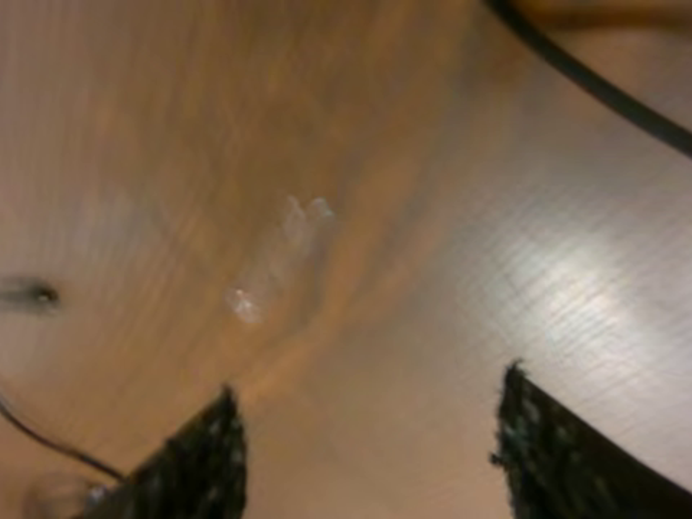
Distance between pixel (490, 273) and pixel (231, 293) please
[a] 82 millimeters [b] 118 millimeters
[b] 118 millimeters

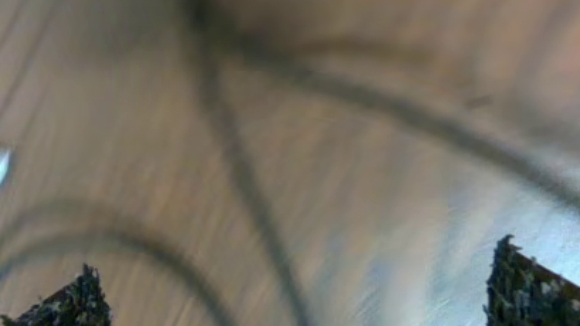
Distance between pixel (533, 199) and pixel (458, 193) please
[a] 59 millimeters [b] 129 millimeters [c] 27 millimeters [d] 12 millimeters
[c] 27 millimeters

